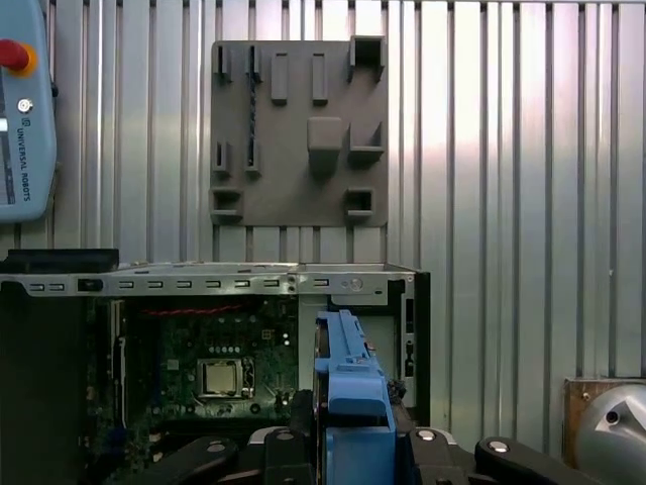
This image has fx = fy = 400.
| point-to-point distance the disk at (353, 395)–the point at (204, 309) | 9 inches. |
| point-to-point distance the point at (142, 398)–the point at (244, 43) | 16 inches. |
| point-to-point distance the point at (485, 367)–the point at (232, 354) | 12 inches. |
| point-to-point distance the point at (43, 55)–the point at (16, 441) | 15 inches. |
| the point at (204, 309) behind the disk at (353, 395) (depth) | 8 inches. |
